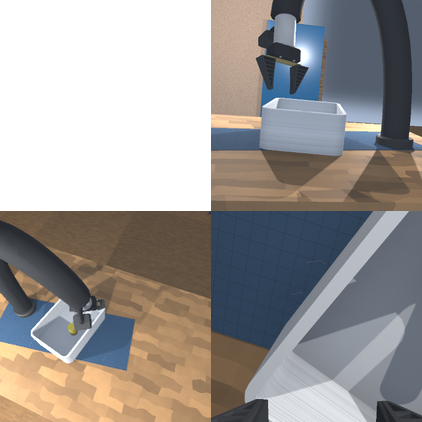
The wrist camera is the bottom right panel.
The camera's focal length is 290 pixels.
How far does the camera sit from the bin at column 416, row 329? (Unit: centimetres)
21.8 cm
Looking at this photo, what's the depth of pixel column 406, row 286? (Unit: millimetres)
206 mm
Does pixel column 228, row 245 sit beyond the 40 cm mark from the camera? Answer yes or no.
No
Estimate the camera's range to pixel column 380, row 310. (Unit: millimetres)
216 mm
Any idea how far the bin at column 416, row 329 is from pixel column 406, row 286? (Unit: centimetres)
3.5 cm
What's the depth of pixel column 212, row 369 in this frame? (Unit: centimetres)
27.3 cm
